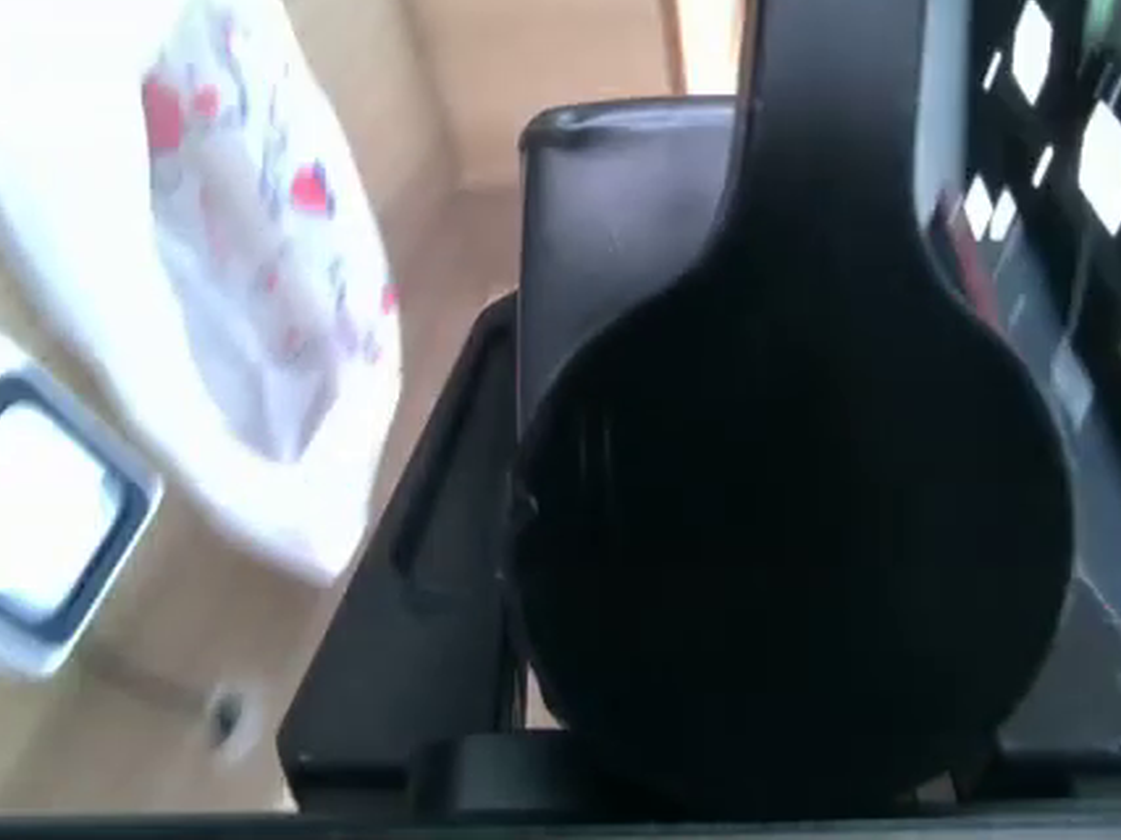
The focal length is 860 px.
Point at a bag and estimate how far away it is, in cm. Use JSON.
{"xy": [129, 106], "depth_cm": 36.2}
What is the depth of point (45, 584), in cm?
31.8
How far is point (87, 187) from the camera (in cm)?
36.3
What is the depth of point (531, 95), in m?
0.849
